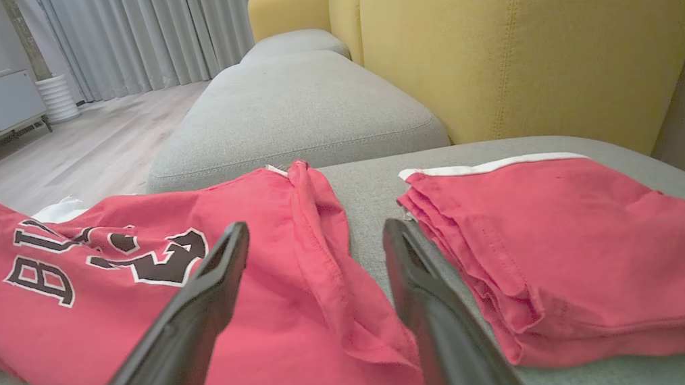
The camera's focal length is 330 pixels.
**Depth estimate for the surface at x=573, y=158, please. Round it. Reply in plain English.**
The z-distance from the camera to the surface at x=573, y=158 is 11 inches.

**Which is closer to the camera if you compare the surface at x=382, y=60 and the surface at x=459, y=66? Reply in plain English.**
Between the surface at x=382, y=60 and the surface at x=459, y=66, the one closer to the camera is the surface at x=459, y=66.

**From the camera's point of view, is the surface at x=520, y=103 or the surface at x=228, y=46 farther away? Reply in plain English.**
Comparing the surface at x=228, y=46 with the surface at x=520, y=103, the object at greater depth is the surface at x=228, y=46.

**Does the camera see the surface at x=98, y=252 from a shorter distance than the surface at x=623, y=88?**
yes

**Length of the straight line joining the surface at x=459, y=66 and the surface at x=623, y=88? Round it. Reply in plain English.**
The real-world distance between the surface at x=459, y=66 and the surface at x=623, y=88 is approximately 9 inches.

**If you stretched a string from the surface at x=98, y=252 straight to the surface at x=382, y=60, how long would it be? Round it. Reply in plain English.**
The distance of the surface at x=98, y=252 from the surface at x=382, y=60 is about 41 inches.

